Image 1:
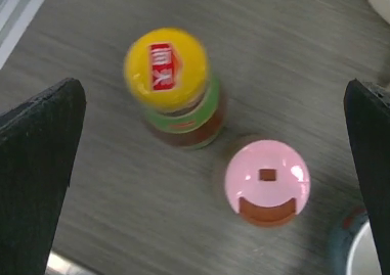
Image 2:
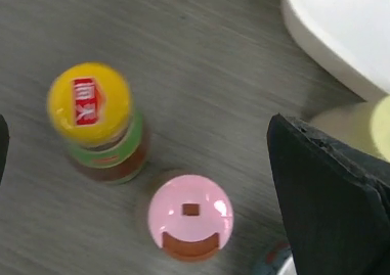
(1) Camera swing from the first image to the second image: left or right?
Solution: Right
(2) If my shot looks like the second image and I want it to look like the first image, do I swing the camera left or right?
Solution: Left
